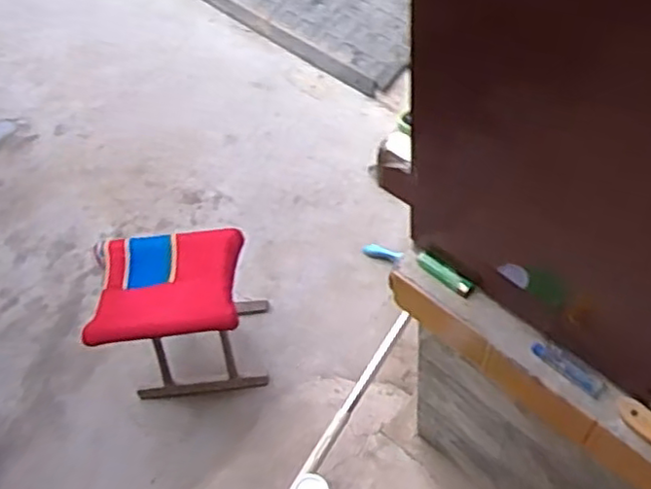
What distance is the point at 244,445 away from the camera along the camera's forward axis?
154.2cm

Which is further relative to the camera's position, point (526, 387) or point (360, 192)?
point (360, 192)

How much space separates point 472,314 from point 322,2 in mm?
1680

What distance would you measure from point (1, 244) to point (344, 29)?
1.200 metres

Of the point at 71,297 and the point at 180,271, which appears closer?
the point at 180,271

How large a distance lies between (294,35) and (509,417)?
5.130 ft

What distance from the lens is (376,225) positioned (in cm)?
173.7

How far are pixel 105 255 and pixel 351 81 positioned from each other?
100.4 cm

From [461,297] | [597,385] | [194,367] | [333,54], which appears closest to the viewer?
[597,385]

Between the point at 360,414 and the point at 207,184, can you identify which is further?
the point at 207,184

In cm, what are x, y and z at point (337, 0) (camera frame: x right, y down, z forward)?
(4.0, -78.3, 222.9)

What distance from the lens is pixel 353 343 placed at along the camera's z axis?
1.609 m

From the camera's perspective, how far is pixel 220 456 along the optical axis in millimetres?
1532

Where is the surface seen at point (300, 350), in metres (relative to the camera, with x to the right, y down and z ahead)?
(-0.061, 0.257, 1.631)

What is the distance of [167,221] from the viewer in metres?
1.883

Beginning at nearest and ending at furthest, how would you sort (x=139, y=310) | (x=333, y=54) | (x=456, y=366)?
(x=456, y=366)
(x=139, y=310)
(x=333, y=54)

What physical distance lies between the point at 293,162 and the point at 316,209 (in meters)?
0.191

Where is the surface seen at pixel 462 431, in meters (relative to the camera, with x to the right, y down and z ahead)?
(0.256, 0.349, 1.233)

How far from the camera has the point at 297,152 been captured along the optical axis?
6.403ft

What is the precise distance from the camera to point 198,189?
1.919 metres

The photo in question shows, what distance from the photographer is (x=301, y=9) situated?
2267mm

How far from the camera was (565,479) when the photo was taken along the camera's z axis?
104.6 centimetres

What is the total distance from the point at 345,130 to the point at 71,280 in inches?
33.66
